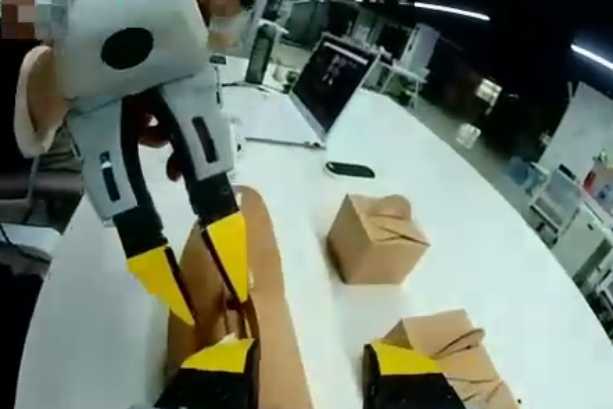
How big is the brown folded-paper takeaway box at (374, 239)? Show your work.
Actual size: about 14.0 cm
Endpoints: (327, 239), (426, 239)
Size in the image = 426 - 327 = 99 px
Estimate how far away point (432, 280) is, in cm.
43.3
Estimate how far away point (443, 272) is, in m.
0.459
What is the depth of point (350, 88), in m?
0.632
